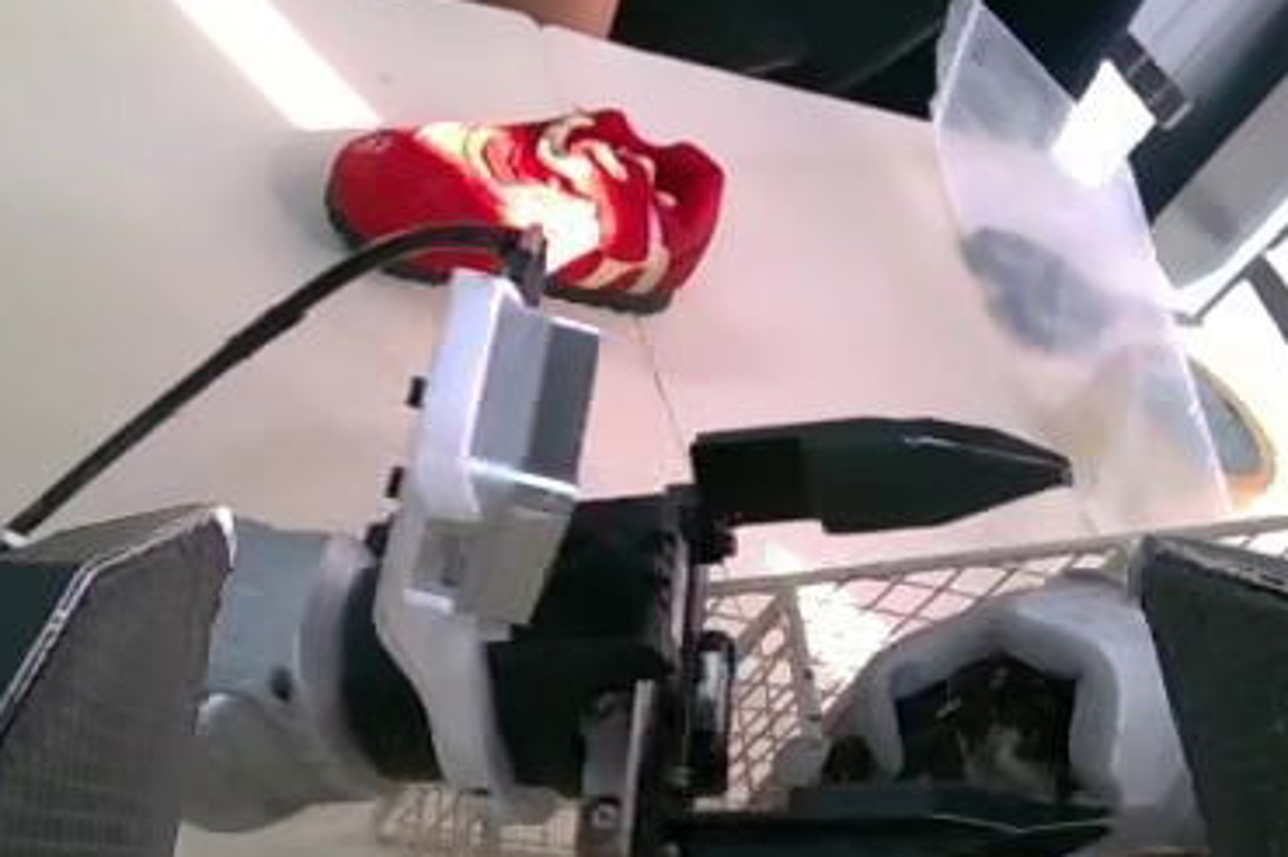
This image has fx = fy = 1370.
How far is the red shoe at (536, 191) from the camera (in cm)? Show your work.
True size: about 15.7 cm
Opposite edges: (350, 144), (711, 236)
Apparent size = sqrt((711 - 350)^2 + (236 - 144)^2) = 373 px
Distance = focal length * true size / apparent size = 1370 * 15.7 / 373 = 57.7 cm
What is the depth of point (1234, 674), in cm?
9.0
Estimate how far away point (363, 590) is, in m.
0.27
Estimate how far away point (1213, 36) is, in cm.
110.6
